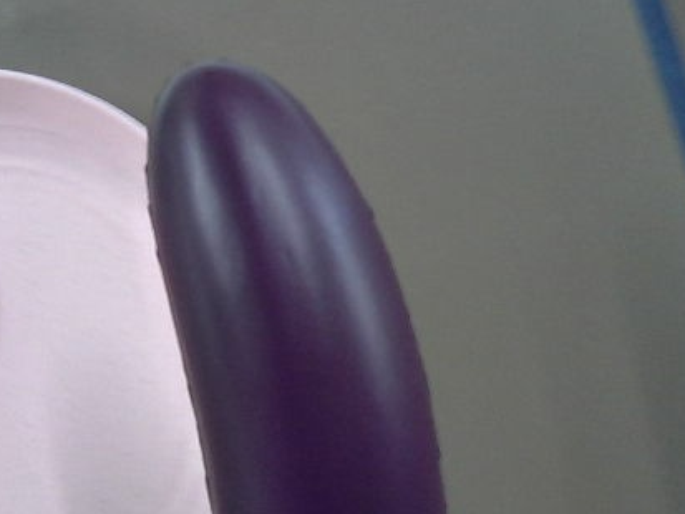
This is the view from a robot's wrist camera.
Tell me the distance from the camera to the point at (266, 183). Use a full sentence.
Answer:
By my estimate, the point at (266, 183) is 0.129 m from the camera.
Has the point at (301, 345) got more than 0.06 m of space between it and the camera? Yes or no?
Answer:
Yes
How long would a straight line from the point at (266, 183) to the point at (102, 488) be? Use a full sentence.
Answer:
The point at (266, 183) and the point at (102, 488) are 0.189 m apart.
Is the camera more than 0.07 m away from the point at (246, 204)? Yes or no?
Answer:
Yes
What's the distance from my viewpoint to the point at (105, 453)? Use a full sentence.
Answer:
From where the picture was taken, the point at (105, 453) is about 0.275 m away.
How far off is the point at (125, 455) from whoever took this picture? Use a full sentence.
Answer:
Along the camera's viewing axis, the point at (125, 455) is 0.274 m out.
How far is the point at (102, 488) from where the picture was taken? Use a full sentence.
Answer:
The distance between the lens and the point at (102, 488) is 0.274 m.
